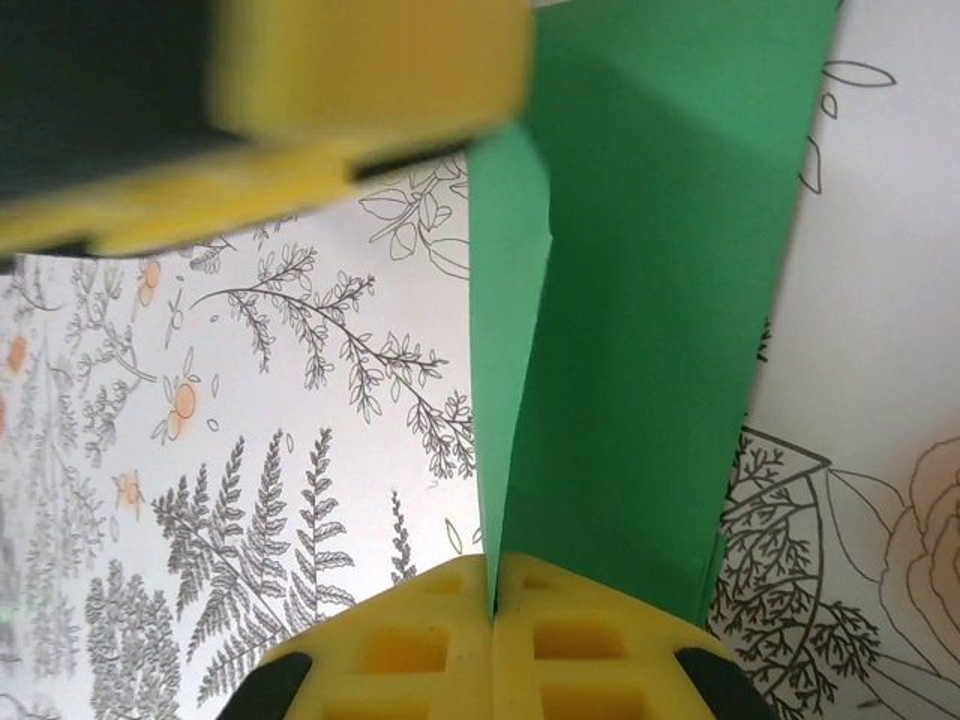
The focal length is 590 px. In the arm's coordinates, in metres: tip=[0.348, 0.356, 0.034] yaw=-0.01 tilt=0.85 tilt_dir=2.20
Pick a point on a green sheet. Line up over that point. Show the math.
Green sheet: pixel (665, 123)
Going straight down, the gripper lands at: (551, 567)
Offset right in the image: about 0.030 m
Offset up in the image: about 0.079 m
Image right, in the arm's axes = (cos(yaw), sin(yaw)) = (cos(-0.01), sin(-0.01)) = (1.000, -0.010)
Image up, in the arm's axes = (-sin(yaw), cos(yaw)) = (0.010, 1.000)
Move = offset right * image right + offset up * image up = 0.030 * (1.000, -0.010) + 0.079 * (0.010, 1.000) = (0.031, 0.079) m
Goal = tip + move = (0.348, 0.356) + (0.031, 0.079) = (0.379, 0.435) m
Length of the move = sqrt(0.031^2 + 0.079^2) = 0.085 m
Already lined up (within 0.02 m)? 0.085 >= 0.02, so no
